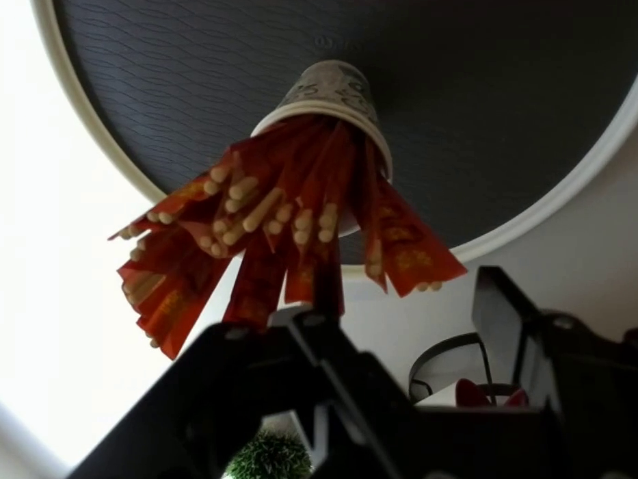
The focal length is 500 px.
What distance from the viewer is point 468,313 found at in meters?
0.535

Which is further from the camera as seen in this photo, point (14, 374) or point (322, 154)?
point (14, 374)

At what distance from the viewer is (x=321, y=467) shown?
8.3 cm

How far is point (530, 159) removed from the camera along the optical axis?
15.83 inches

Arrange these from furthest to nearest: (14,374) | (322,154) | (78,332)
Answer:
1. (14,374)
2. (78,332)
3. (322,154)

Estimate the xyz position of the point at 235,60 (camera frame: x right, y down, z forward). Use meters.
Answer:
(-0.065, -0.139, 0.390)

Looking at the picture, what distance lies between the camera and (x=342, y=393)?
9.1cm

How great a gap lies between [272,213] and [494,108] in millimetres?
260

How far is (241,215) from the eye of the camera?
0.620 feet

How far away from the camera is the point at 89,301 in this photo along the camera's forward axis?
0.598 meters

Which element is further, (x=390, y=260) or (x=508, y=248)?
(x=508, y=248)

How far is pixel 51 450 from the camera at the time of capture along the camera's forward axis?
85.0cm

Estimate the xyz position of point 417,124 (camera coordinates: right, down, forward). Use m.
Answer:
(0.078, -0.091, 0.398)

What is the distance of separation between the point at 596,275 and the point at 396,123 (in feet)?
0.846

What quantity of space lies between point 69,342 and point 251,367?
63.4 centimetres

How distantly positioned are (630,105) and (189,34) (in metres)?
0.329

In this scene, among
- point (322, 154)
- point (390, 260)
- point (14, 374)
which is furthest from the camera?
point (14, 374)

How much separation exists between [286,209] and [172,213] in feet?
0.138

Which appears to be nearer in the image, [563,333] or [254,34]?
[563,333]

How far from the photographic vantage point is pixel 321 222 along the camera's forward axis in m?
0.188

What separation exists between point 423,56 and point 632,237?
26.3 centimetres

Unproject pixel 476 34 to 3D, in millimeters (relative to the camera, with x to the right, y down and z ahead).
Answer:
(110, -143, 353)

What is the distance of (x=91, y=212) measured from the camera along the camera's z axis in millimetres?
512
